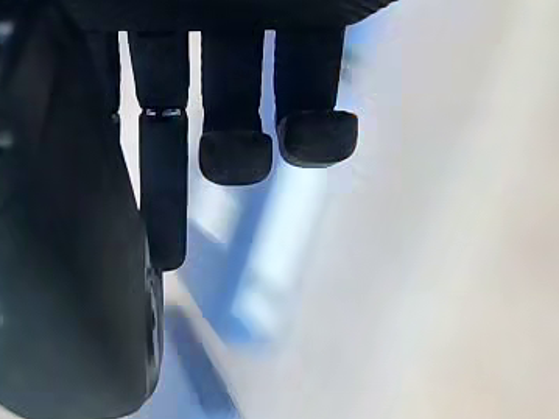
the spot at (x=131, y=368) camera distance (centimetres) = 7
the spot at (x=225, y=3) depth (centimetres) = 7
depth to the spot at (x=56, y=416) (centimetres) = 7
